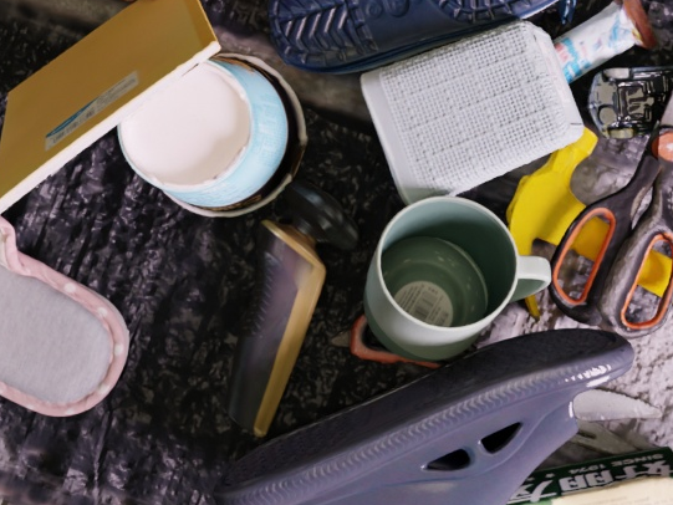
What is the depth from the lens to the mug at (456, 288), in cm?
70.9
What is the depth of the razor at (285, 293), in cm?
74.2
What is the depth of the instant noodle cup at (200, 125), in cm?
71.2
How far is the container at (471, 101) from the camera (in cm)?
72.2
